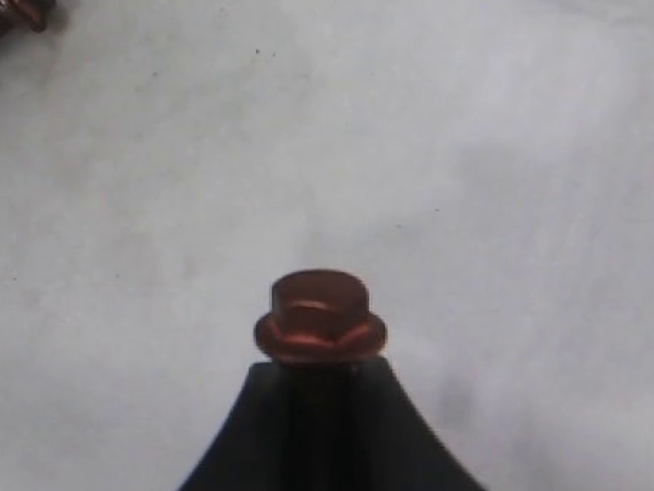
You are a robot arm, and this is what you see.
- distance from camera to the surface at (122,208)? I need it in cm. Round it. Tell me briefly.
- Measured from the camera, the surface at (122,208) is 20 centimeters away.
- What's the camera depth reading for the copper-coloured bolt located at (319,318)? I need it in cm. Round it. Tell me briefly.
- The camera is separated from the copper-coloured bolt located at (319,318) by 10 centimeters.
- Please determine how far apart the copper-coloured bolt located at (319,318) and the surface at (308,90) are. I need it in cm. Round it. Tell me briefly.
- Between the copper-coloured bolt located at (319,318) and the surface at (308,90), the distance is 12 centimeters.
